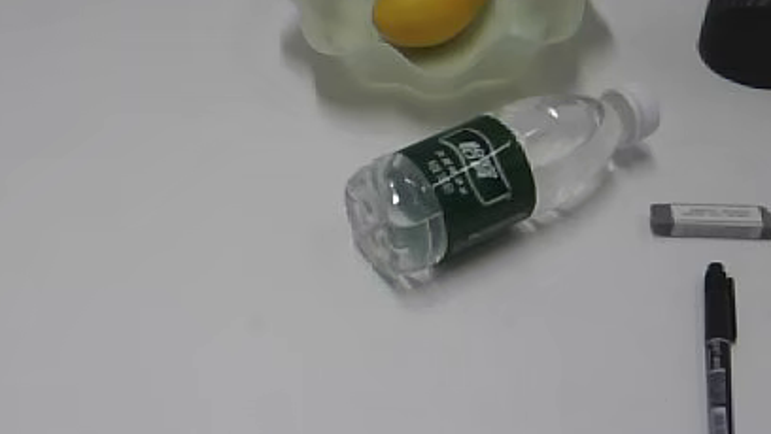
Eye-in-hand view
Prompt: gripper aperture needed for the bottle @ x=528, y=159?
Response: It measures about 5.5 cm.

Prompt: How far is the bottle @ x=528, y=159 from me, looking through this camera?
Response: 44.9 cm, roughly.

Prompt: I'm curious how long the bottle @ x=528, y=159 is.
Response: close to 18.2 cm

